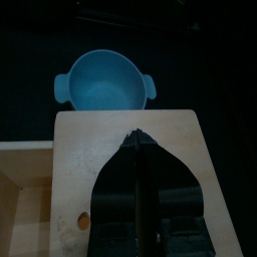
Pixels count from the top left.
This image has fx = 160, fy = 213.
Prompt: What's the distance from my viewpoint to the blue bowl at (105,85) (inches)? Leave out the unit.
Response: 14.4

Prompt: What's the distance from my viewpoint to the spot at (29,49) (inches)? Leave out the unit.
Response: 14.5

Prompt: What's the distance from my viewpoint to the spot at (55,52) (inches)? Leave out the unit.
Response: 15.0

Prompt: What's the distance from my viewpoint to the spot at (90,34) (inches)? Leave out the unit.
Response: 17.3

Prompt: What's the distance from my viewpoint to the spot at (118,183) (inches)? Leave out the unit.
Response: 3.1

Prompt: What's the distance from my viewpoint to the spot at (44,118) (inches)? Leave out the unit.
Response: 12.1

